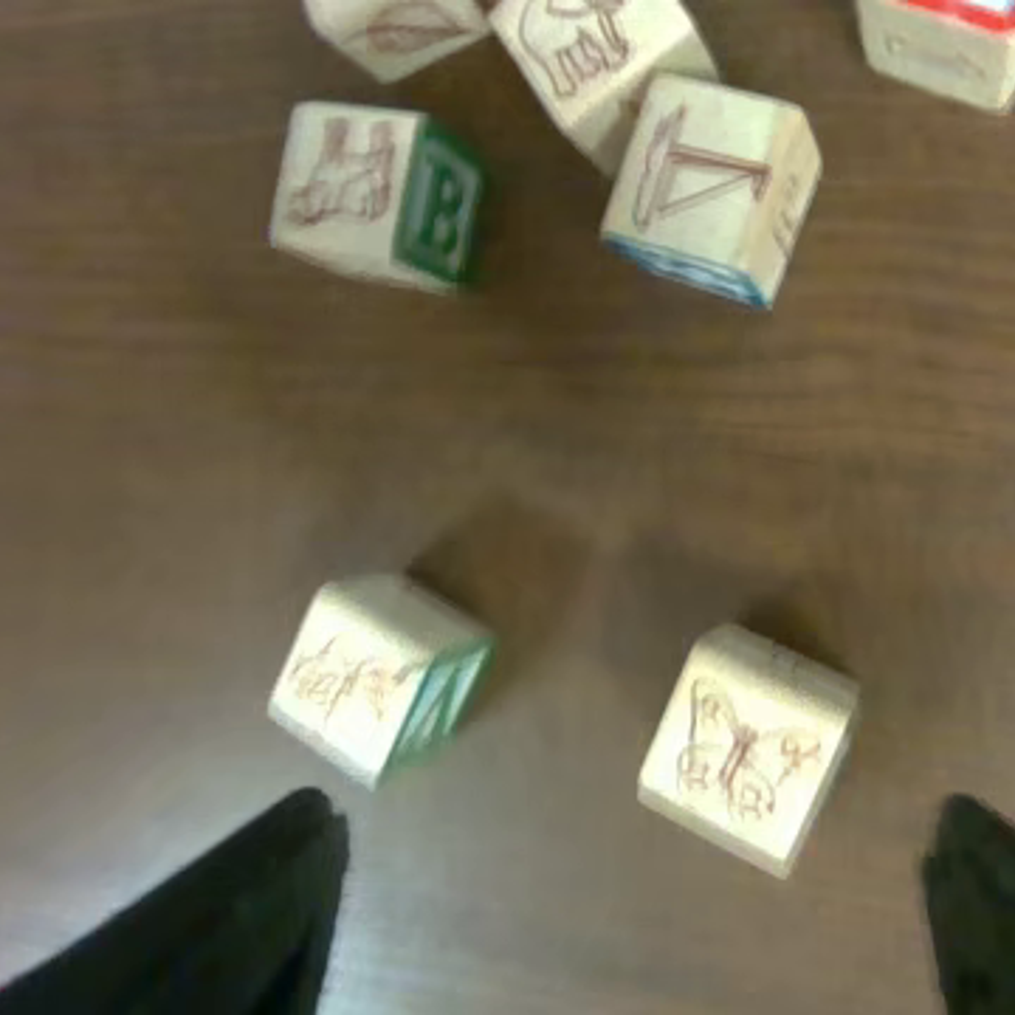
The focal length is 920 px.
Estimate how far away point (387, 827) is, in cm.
22.6
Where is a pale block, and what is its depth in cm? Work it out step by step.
Location: (754, 737)
Edge pixels: (670, 708), (830, 785)
Size in the image = sqrt((830 - 670)^2 + (785 - 708)^2) = 178 px
Actual size ≈ 3.1 cm
Distance from the camera = focal length * actual size / size in the image = 920 * 3.1 / 178 = 16.0 cm
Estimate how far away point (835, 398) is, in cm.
19.3
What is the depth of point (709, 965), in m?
0.200
